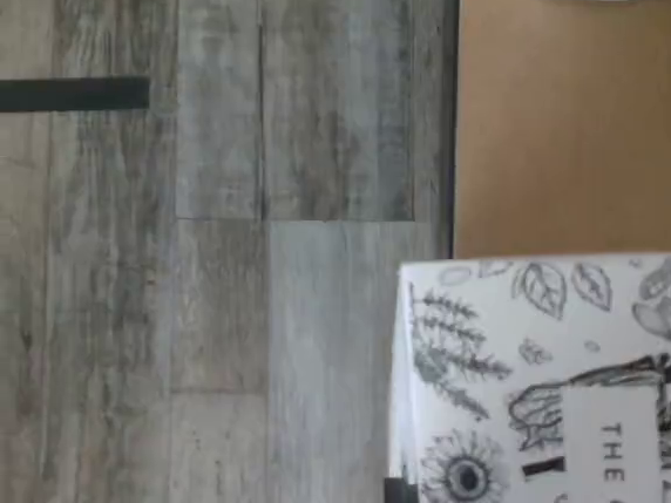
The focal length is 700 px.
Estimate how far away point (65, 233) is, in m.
0.400
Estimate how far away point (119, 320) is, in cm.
39.8
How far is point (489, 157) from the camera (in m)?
0.328
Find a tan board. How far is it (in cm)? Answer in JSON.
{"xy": [603, 140], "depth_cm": 32.8}
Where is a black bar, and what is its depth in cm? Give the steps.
Pixel: (95, 93)
Opposite edges: (74, 79), (75, 111)
Size in the image = √((75 - 74)² + (111 - 79)²) = 32 px
Real size ≈ 1.8 cm
Distance = focal length · real size / size in the image = 700 · 1.8 / 32 = 39.4 cm
